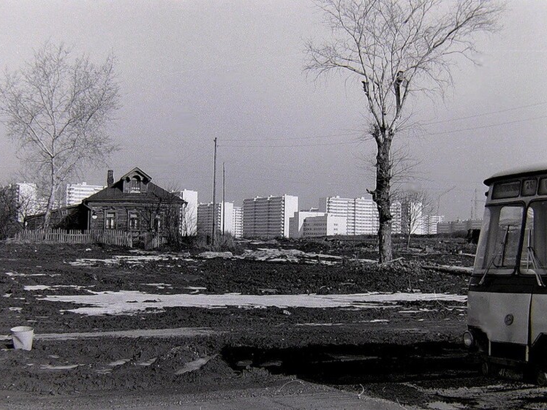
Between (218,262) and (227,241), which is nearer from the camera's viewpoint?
(218,262)

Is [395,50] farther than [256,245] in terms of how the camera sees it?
No

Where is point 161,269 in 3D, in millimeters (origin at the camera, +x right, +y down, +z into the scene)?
(-5529, 3171, 28051)

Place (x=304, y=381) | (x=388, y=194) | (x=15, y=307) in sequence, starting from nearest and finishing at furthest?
(x=304, y=381) < (x=15, y=307) < (x=388, y=194)

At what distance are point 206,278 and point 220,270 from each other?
366 cm

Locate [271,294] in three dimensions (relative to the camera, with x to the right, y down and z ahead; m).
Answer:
(-0.06, 3.08, 19.57)

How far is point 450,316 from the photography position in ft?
50.7

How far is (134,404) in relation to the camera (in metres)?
6.76

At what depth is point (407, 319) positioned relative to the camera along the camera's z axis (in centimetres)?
1483

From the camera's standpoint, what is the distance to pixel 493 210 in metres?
7.29

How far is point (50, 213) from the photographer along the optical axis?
54458 millimetres

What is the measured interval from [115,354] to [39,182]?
48.2m

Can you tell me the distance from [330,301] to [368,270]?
9981 millimetres

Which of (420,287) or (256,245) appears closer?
(420,287)

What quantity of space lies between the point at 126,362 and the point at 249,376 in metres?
2.07

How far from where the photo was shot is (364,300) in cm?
1912

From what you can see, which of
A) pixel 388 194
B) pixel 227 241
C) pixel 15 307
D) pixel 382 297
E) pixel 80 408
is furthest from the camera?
pixel 227 241

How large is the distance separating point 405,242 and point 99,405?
2595 inches

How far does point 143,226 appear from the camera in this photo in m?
55.1

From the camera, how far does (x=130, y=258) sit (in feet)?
117

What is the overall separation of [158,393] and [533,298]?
4634mm

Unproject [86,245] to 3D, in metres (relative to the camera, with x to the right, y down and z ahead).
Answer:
(-15.57, 3.41, 47.31)

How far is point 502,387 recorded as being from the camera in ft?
25.9
